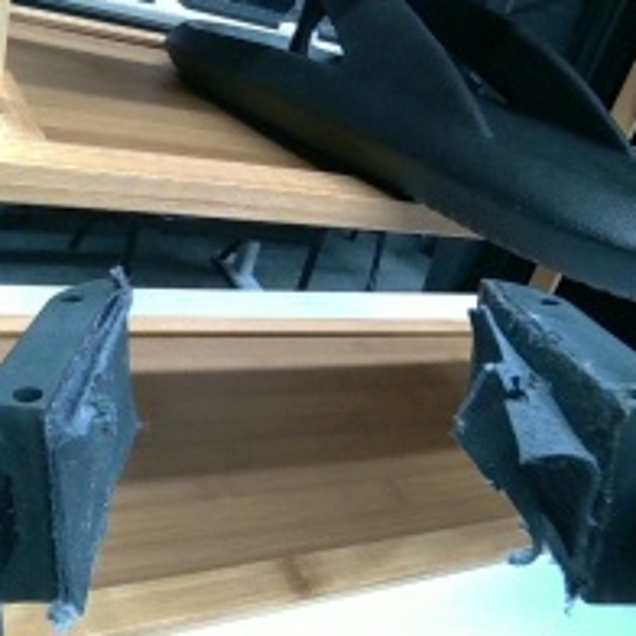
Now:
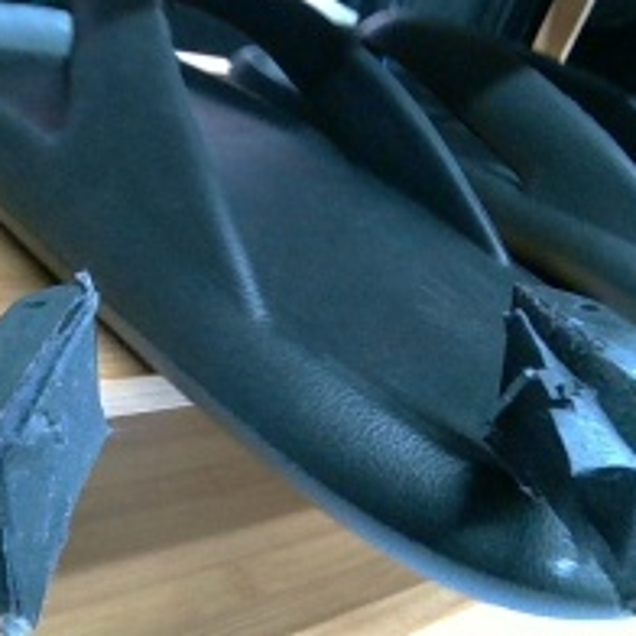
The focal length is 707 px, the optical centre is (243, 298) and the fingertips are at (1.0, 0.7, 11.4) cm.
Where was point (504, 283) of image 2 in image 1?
out of view
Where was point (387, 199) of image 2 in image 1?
[544, 127]
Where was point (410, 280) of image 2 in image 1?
[569, 162]
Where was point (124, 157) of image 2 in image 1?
[389, 64]
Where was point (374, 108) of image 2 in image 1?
[535, 65]
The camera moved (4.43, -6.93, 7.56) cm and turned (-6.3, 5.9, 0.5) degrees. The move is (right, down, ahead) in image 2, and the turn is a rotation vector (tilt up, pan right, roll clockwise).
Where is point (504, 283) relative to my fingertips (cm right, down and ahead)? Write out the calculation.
In image 1: out of view, so can't triangulate
Depth ≈ 16.3 cm
Right of the camera = (x - centre x) * depth / focal length = (504 - 243) * 16.3 / 707 = 6.0 cm
Down from the camera = (y - centre y) * depth / focal length = (283 - 298) * 16.3 / 707 = -0.3 cm
Offset = (right, down, depth) - fingertips = (6.0, -0.3, 16.3) - (1.0, 0.7, 11.4) = (5.0, -1.0, 4.9) cm
Is that point where the fingertips would close? no
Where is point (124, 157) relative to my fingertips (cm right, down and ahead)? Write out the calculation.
In image 1: (389, 64)
Lens distortion: small
Without the rotation = (389, 64) rotated by (6.3, -5.9, -0.5) degrees = (317, -22)
Shift in x = 317 - 124 = 193 px
Pixels from centre = 317 - 243 = 74 px
Depth = (focal length * move right - pixels from centre * move ahead) / shift = (707 * 4.43 - 74 * 7.56) / 193 = (3132.01 - 559.44) / 193 = 2572.57 / 193 = 13.3 cm
Right of the camera = (x - centre x) * depth / focal length = (124 - 243) * 13.3 / 707 = -2.2 cm
Down from the camera = (y - centre y) * depth / focal length = (157 - 298) * 13.3 / 707 = -2.7 cm
Offset = (right, down, depth) - fingertips = (-2.2, -2.7, 13.3) - (1.0, 0.7, 11.4) = (-3.2, -3.4, 1.9) cm
Is that point where the fingertips would close? no
